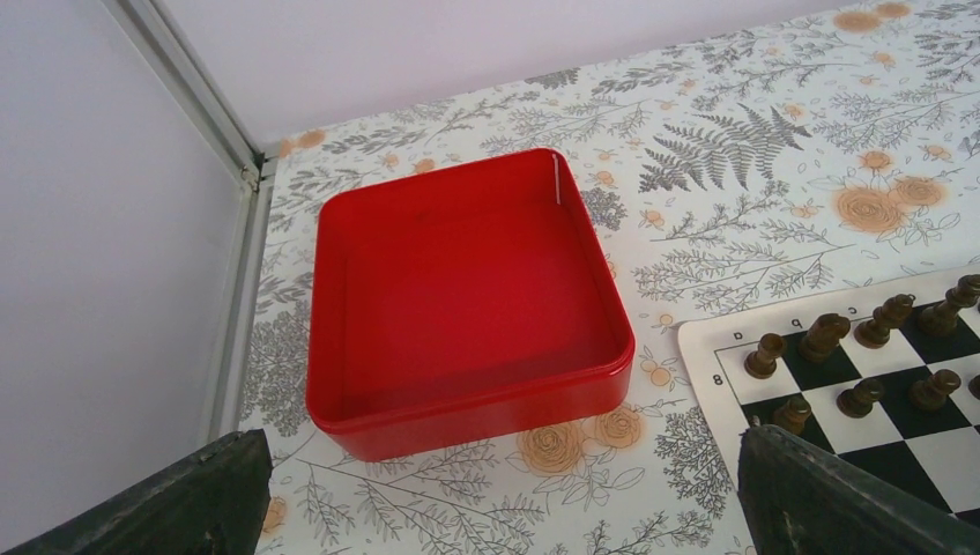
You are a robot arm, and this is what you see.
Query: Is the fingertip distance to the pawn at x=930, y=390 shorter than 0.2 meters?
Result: Nope
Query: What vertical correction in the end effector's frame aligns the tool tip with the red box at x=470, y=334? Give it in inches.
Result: The gripper's vertical error to the red box at x=470, y=334, expressed in its own frame, is 4.3 inches down.
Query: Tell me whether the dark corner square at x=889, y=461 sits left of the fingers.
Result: Nope
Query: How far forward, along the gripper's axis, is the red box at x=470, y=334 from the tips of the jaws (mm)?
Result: 223 millimeters forward.
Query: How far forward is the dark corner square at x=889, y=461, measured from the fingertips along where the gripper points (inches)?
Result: Looks like 5.1 inches.
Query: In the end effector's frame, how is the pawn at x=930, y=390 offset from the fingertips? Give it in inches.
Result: The TCP reaches the pawn at x=930, y=390 after a tool-frame translation of 9.1 inches to the right, 3.8 inches down and 5.8 inches forward.
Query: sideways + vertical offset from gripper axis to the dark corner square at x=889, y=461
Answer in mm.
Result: Move the gripper 208 millimeters to the right and 129 millimeters down.
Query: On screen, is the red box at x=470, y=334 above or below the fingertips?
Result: The red box at x=470, y=334 appears above the fingertips in the 2D image.
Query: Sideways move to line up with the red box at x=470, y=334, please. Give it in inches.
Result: Should be 0.8 inches to the left.
